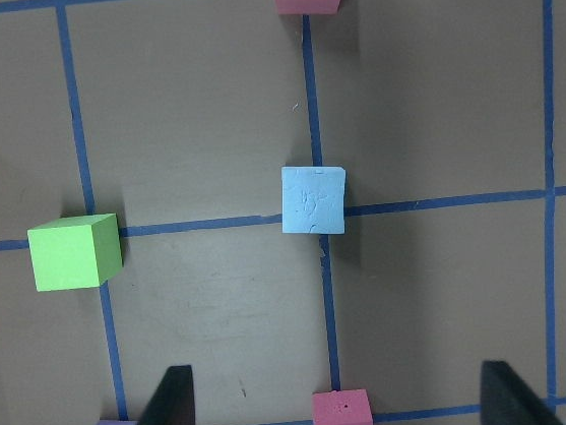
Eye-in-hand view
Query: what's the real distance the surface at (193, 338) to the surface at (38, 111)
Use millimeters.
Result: About 289 mm.
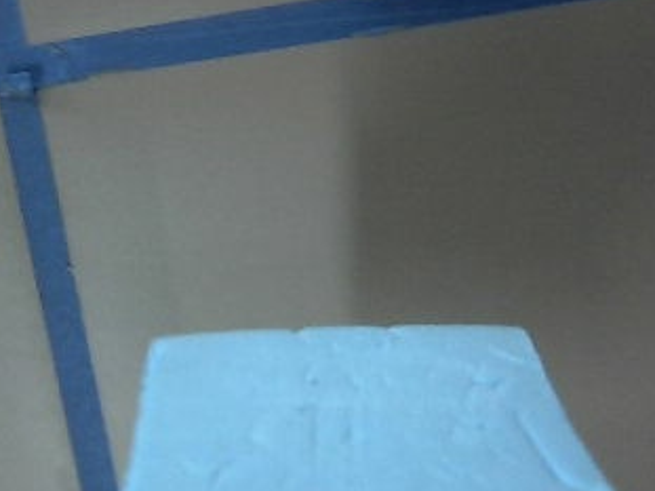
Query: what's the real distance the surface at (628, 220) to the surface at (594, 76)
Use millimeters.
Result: About 34 mm.
